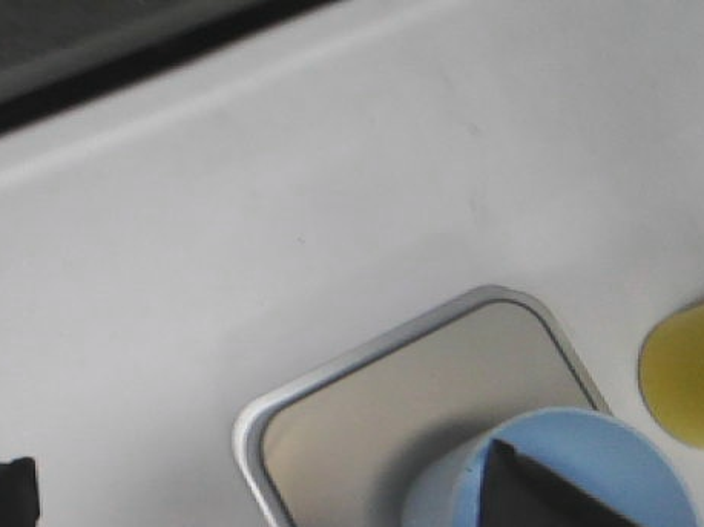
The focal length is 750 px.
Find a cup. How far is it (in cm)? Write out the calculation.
Pixel: (694, 356)
Edge pixels: (692, 308), (692, 445)
Size in pixels = 445 - 308 = 137 px
Real size: about 5.9 cm
Distance from the camera = focal length * real size / size in pixels = 750 * 5.9 / 137 = 32.3 cm
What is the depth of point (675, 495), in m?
0.22
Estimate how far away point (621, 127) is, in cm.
37.5
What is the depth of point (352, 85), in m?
0.37
